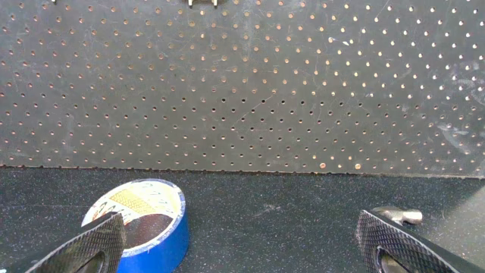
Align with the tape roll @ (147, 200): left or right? Left
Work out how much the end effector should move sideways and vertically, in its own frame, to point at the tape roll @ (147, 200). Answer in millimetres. Left 107 millimetres; down 117 millimetres
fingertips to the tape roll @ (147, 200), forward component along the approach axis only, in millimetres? 135 millimetres
